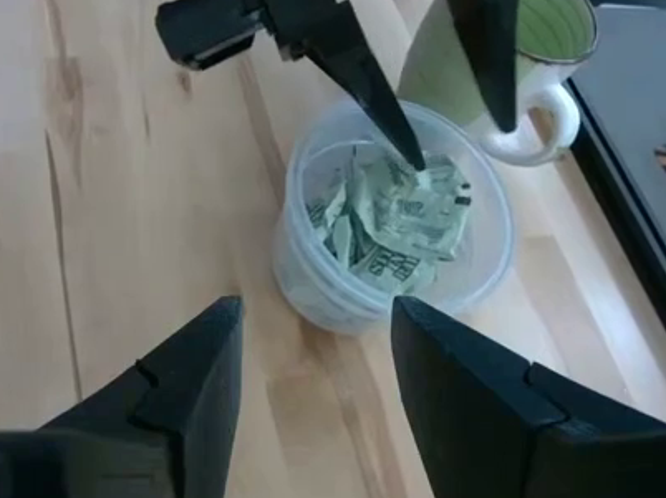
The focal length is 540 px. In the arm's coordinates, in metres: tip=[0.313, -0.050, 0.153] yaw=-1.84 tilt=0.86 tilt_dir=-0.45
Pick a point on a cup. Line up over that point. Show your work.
Cup: at (555, 12)
Spot straight below the gripper: (227, 434)
Error right in the picture ≈ 0.171 m
Error up in the picture ≈ 0.228 m
Picture right, in the arm's axes = (cos(yaw), sin(yaw)) = (cos(-1.84), sin(-1.84)) = (-0.266, -0.964)
Picture up, in the arm's axes = (-sin(yaw), cos(yaw)) = (0.964, -0.266)
Move = error right × picture right + error up × picture up = 0.171 × (-0.266, -0.964) + 0.228 × (0.964, -0.266) = (0.174, -0.225) m
Target = tip + move = (0.313, -0.050) + (0.174, -0.225) = (0.487, -0.275) m
Length of the move = √(0.174² + (-0.225)²) = 0.284 m
Lined up before moving (within 0.02 m)? 0.284 ≥ 0.02, so no
